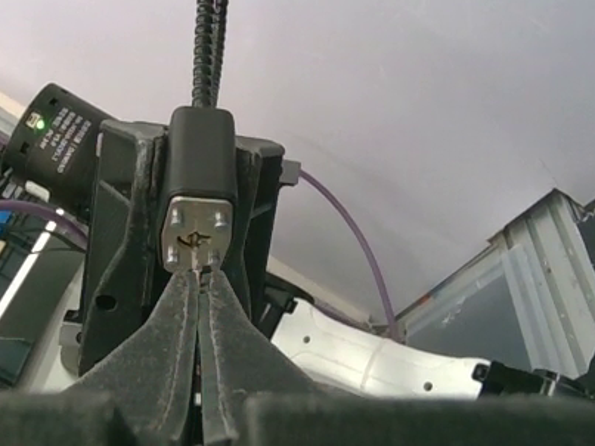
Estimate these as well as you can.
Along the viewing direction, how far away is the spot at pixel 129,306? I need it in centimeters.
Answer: 22 cm
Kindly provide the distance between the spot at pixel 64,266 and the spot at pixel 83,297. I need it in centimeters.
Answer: 77 cm
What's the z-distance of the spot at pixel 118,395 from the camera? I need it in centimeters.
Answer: 8 cm
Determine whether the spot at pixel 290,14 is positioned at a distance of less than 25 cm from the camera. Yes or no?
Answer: No
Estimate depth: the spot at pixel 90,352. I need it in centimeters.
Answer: 23 cm
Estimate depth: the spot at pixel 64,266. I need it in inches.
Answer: 37 in
